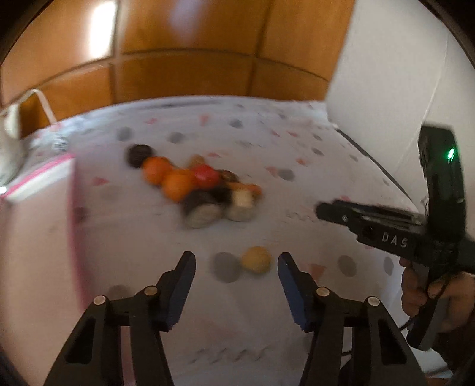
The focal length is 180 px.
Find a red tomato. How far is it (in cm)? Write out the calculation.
Pixel: (207, 176)
Endpoints: (197, 180), (218, 171)
Span in pixels = sqrt((218 - 197)^2 + (180 - 171)^2) = 23 px
True span: about 2.4 cm
Distance from the camera = focal length * true span / span in pixels = 180 * 2.4 / 23 = 18.8 cm
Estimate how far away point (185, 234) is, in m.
0.179
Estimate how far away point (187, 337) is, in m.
0.113
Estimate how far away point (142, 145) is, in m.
0.232
